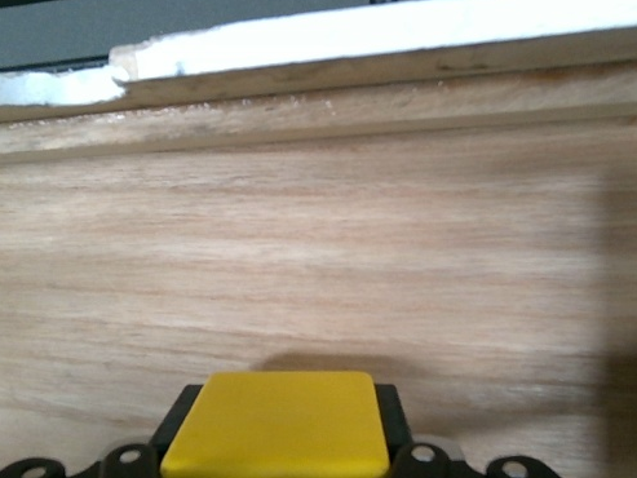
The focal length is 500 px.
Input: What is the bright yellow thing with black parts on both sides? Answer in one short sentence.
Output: It looks like part of the robot's gripper.
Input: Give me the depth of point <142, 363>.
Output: around 0.185 meters
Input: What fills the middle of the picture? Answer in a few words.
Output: a wood-grain surface
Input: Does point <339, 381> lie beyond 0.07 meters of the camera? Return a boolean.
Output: true
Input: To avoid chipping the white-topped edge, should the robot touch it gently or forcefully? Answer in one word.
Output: Gently
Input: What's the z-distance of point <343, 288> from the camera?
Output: around 0.168 meters
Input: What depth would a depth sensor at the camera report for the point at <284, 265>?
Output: around 0.170 meters
